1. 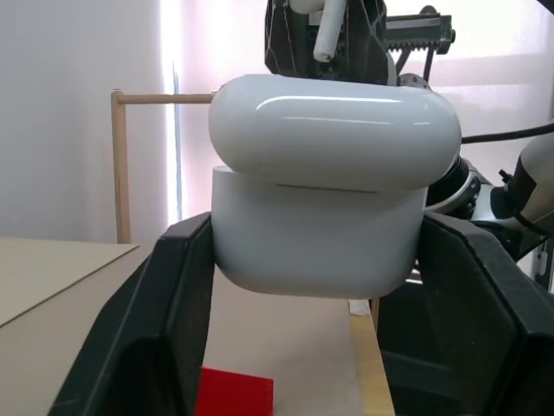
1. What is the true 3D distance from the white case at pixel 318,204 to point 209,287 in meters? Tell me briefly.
0.03 m or so.
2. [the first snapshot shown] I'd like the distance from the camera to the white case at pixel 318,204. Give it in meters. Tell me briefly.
About 0.09 m.
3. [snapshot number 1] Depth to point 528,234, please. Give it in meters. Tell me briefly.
About 0.33 m from the camera.
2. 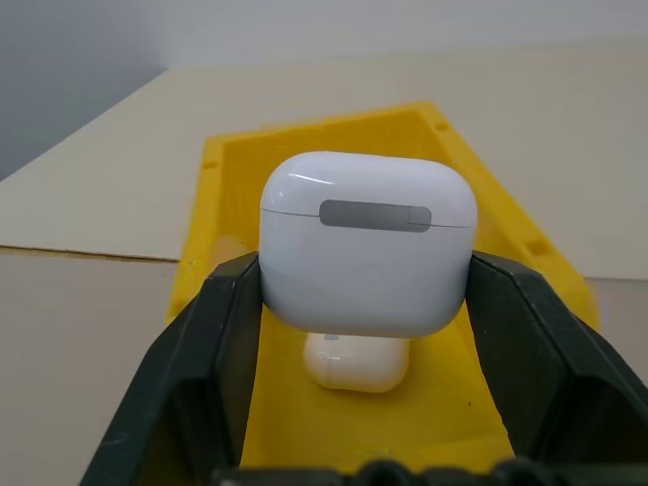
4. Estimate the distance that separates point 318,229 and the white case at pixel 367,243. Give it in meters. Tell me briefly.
The distance is about 0.01 m.
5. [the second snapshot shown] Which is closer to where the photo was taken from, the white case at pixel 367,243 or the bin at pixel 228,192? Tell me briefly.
The white case is closer.
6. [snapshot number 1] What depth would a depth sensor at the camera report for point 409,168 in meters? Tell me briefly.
Maybe 0.08 m.
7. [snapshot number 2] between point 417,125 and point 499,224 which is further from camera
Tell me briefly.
Farther: point 417,125
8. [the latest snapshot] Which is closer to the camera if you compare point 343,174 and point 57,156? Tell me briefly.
Going with point 343,174.
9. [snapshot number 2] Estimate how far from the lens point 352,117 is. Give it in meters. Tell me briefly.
Point 352,117 sits about 0.18 m away.
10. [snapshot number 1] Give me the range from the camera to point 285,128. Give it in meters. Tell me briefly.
Maybe 0.08 m.
